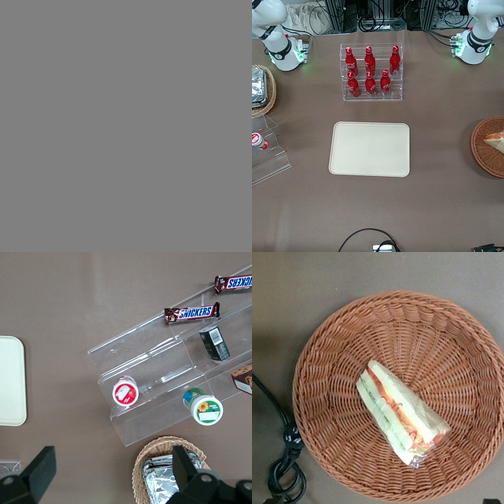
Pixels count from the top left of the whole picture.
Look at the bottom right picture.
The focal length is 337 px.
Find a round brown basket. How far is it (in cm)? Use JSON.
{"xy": [473, 349], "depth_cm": 45.1}
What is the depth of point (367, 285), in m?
0.46
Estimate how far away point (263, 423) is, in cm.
52.4
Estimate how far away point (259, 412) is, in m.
0.52
